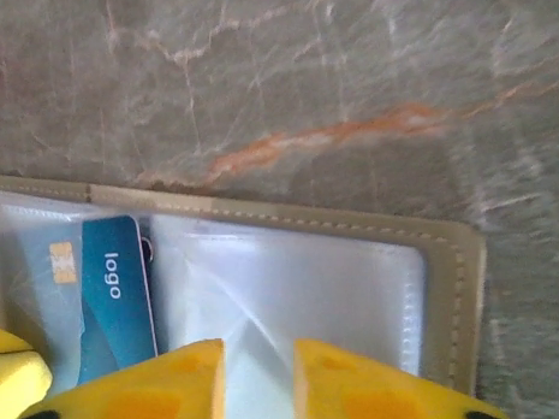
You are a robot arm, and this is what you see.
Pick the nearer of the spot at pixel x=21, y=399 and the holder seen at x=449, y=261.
the holder seen at x=449, y=261

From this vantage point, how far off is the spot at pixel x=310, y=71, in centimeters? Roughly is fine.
10 centimeters

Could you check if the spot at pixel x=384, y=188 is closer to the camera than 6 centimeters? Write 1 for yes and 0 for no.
0

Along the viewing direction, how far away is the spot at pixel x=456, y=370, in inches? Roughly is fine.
4 inches

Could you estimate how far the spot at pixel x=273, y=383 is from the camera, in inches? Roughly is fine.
4 inches

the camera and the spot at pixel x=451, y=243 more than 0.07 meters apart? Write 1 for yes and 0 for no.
1

